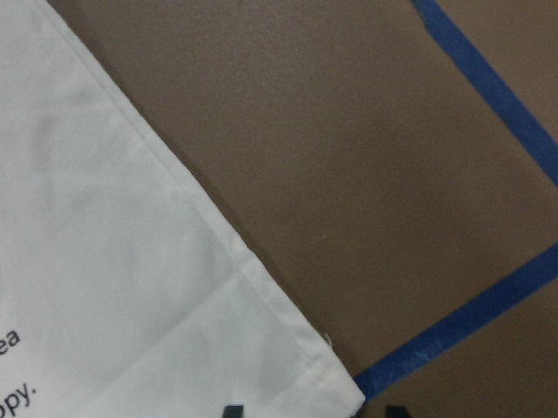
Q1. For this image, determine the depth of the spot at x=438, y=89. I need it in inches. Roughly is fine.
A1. 6 inches

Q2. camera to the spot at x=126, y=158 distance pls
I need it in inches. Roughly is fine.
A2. 7 inches

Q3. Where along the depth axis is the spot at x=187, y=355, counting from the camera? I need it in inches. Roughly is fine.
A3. 6 inches

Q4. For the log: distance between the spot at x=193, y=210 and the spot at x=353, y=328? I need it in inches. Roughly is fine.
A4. 3 inches

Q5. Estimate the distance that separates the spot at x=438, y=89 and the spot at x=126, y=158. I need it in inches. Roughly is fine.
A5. 5 inches

